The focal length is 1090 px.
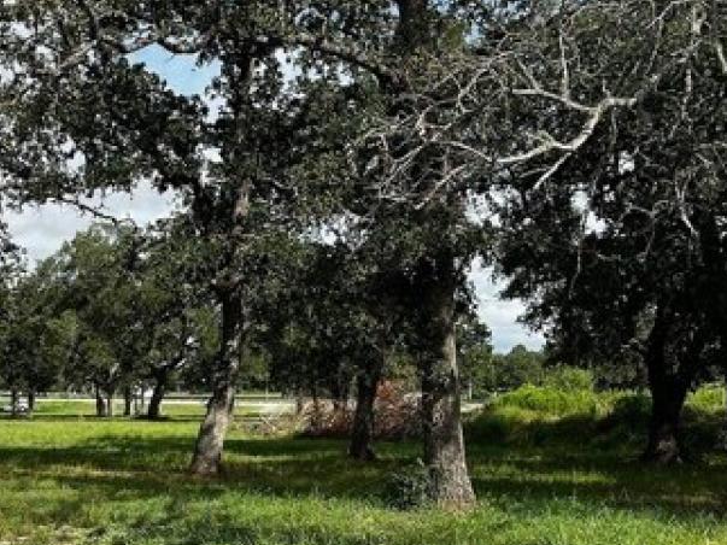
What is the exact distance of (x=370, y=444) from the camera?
3130 centimetres

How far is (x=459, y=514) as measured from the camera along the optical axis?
39.7ft

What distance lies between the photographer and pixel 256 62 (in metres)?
19.7

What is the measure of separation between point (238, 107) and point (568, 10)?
1223 cm

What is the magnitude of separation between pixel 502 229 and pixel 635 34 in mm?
6605

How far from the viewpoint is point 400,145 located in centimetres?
918

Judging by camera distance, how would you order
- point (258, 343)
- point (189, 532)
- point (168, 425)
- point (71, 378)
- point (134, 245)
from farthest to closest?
point (71, 378) > point (168, 425) > point (258, 343) > point (134, 245) > point (189, 532)

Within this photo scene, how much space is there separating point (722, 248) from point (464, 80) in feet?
32.0

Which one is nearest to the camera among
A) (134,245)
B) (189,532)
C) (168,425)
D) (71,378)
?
(189,532)

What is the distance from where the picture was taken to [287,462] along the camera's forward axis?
2447 centimetres

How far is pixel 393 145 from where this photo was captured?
33.4 feet

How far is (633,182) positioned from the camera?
12553mm

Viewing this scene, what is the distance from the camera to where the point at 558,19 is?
7759 mm

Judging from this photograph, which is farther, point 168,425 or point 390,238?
point 168,425

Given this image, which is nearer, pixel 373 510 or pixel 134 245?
pixel 373 510

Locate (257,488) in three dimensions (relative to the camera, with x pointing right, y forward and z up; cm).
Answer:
(-157, 1601, -321)

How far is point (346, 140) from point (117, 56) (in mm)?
4172

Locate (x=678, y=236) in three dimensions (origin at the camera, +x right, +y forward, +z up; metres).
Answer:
(4.33, 15.86, 0.49)

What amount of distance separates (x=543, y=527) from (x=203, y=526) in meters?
3.41

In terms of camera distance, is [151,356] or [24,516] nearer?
[24,516]

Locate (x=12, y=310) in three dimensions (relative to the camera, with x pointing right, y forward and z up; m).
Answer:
(-11.32, 34.08, -1.22)

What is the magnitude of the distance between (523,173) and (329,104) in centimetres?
1071

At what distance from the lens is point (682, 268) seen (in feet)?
57.2
